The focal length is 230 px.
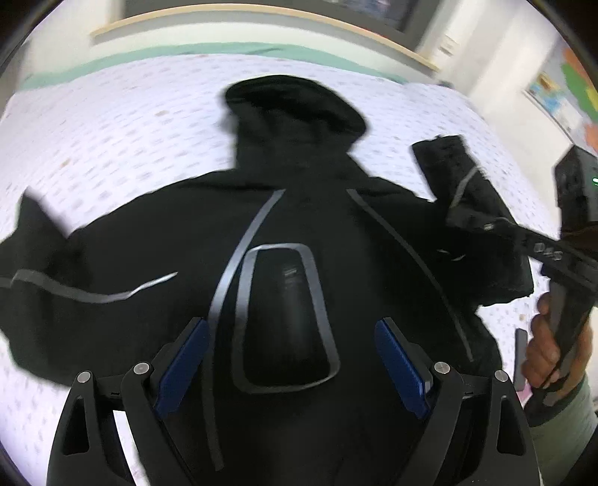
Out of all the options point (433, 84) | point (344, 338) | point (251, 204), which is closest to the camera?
point (344, 338)

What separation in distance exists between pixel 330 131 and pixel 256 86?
0.543ft

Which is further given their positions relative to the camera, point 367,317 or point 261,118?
point 261,118

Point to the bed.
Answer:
[111, 123]

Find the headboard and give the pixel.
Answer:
(261, 14)

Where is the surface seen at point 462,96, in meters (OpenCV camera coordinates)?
(0.729, -0.678, 0.628)

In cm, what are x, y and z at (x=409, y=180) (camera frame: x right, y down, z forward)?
(25.6, -16.3, 45.8)

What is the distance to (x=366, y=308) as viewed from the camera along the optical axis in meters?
0.217

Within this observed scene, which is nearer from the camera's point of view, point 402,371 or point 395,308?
point 402,371

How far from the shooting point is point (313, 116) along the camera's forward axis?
1.274 feet

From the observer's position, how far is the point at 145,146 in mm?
322

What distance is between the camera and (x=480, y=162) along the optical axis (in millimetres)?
520

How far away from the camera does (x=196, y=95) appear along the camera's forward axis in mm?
399

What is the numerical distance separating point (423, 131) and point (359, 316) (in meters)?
0.651

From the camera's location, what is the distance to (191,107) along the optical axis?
1.259 feet

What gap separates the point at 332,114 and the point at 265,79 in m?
0.144

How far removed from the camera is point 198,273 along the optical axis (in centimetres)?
20.9

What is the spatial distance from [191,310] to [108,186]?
277 millimetres

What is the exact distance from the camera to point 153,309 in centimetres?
18.0
